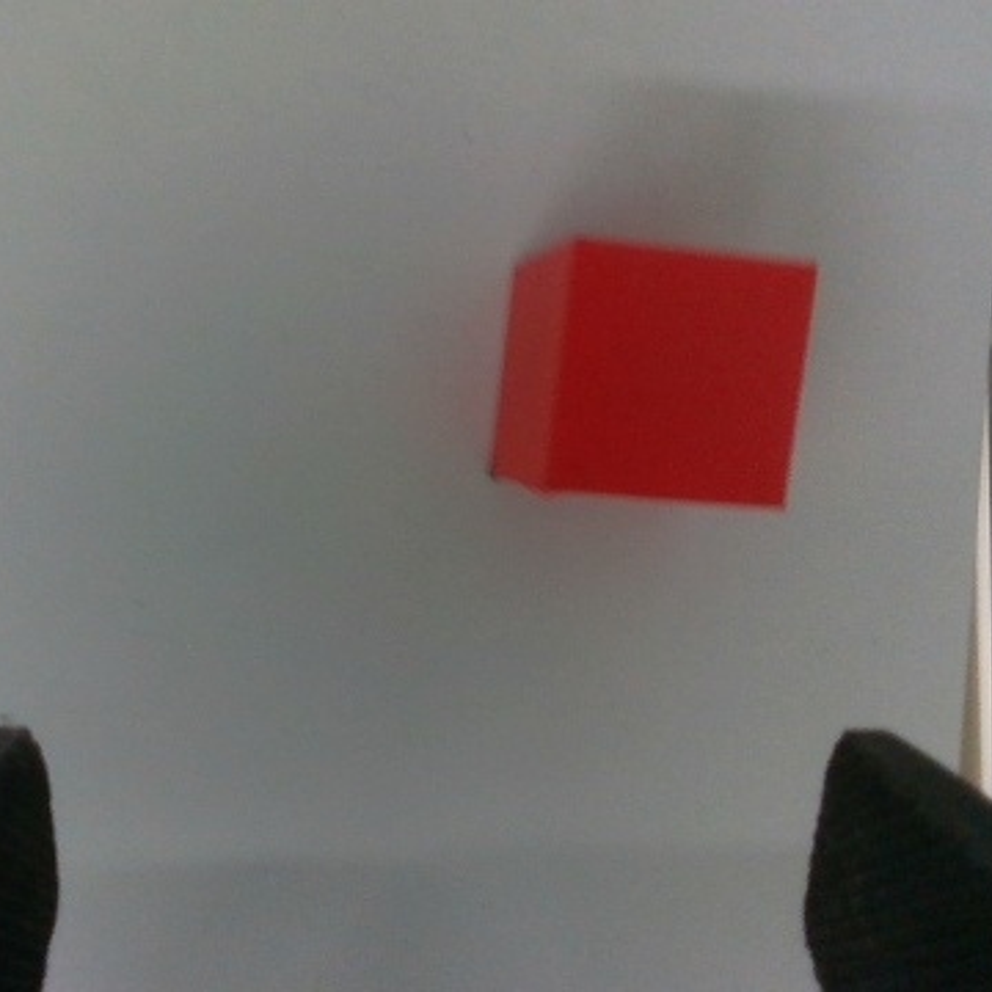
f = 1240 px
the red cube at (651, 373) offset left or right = 0.048m right
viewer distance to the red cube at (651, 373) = 0.240m
